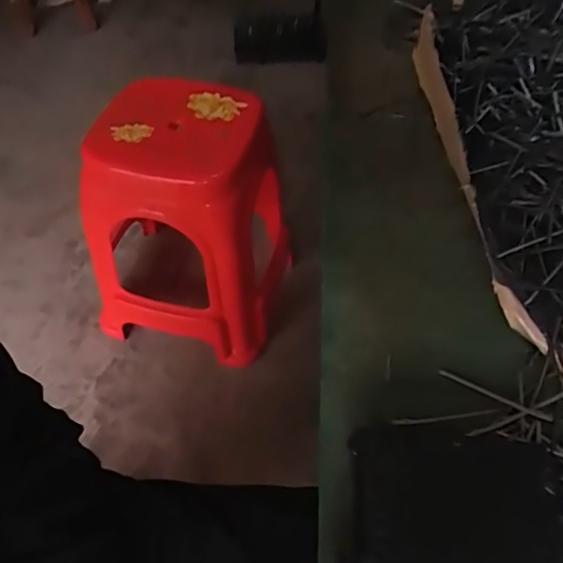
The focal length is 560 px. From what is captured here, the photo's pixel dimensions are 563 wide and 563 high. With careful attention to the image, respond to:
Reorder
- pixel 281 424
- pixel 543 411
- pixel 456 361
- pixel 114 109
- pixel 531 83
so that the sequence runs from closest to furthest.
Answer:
pixel 543 411
pixel 456 361
pixel 531 83
pixel 114 109
pixel 281 424

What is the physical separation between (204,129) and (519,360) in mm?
697

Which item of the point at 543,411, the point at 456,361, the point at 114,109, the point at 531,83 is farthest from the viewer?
the point at 114,109

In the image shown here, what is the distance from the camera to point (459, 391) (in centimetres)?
52.9

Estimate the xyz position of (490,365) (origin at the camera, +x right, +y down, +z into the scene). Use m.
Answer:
(0.203, 0.082, 0.542)

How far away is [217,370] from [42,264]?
676mm

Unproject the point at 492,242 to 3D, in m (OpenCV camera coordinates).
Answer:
(0.225, -0.041, 0.596)

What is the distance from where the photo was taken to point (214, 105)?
1061 millimetres

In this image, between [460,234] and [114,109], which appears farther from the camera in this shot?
[114,109]

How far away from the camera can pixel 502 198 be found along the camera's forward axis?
625 millimetres

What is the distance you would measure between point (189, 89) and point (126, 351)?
576mm

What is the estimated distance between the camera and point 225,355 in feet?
3.90

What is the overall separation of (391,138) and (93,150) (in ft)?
1.67

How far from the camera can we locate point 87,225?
1.09 meters

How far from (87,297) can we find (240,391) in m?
0.50

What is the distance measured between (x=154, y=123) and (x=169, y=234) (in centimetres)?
32.2

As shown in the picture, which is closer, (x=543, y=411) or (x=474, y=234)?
(x=543, y=411)

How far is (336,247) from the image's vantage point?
64.4 centimetres

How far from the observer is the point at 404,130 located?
2.738 feet

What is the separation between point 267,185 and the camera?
1390mm

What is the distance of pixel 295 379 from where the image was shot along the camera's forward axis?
1.15m

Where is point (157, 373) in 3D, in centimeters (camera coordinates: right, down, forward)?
(-26.8, 19.8, 120.6)
